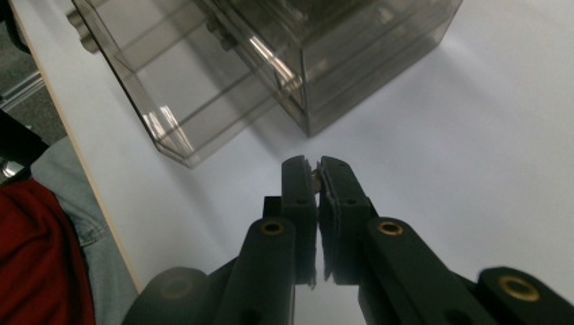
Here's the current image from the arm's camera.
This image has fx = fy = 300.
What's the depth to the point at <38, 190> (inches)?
It's about 14.2 in away.
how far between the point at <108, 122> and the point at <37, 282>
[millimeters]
The distance is about 183 mm.
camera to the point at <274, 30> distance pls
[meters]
Looks like 0.139 m.
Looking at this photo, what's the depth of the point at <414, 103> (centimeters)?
I'd say 22.3 cm.
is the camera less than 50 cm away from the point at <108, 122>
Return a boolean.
True
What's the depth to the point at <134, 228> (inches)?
About 8.7 in from the camera.
